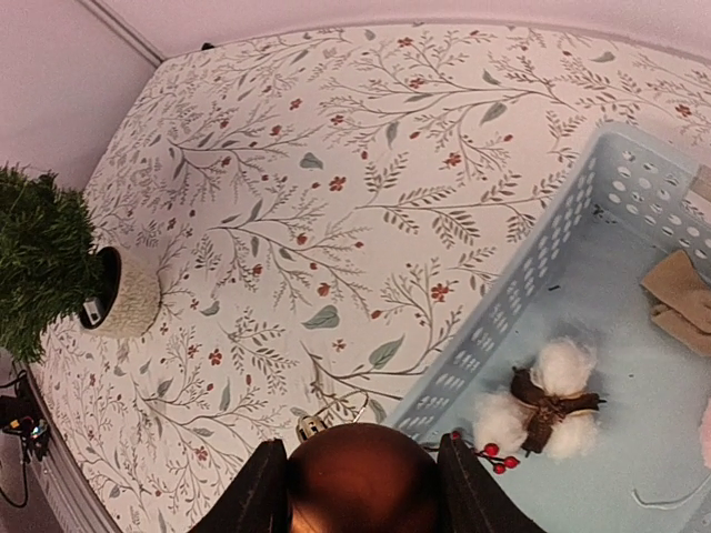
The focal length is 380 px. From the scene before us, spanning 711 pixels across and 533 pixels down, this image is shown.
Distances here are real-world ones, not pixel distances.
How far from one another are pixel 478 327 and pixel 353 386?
129 millimetres

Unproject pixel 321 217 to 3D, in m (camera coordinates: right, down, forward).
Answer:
(-0.032, -0.043, 0.339)

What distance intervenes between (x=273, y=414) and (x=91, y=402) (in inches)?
12.74

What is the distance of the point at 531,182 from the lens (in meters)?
0.267

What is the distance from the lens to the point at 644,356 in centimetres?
19.2

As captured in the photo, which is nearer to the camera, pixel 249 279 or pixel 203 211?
pixel 249 279

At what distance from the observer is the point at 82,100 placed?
612mm

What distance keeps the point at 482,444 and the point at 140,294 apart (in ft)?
1.181

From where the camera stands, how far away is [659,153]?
156 millimetres

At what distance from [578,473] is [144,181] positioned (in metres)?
0.622

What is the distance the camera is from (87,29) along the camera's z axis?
0.555 m

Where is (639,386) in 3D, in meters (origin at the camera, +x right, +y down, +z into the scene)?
(0.181, 0.078, 0.188)

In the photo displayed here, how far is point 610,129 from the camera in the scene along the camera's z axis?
170mm

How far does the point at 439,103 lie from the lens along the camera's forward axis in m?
0.327

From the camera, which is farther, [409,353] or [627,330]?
[409,353]

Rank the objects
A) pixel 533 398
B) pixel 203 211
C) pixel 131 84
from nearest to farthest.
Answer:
pixel 533 398 → pixel 203 211 → pixel 131 84

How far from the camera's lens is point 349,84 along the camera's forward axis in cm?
38.7

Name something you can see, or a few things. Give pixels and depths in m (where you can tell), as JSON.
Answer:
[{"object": "cotton ornament", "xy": [543, 402], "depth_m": 0.195}, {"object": "copper-brown bauble", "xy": [361, 472], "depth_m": 0.079}, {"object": "red berry sprig", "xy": [493, 453], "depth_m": 0.192}, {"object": "pale blue basket", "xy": [533, 267]}]
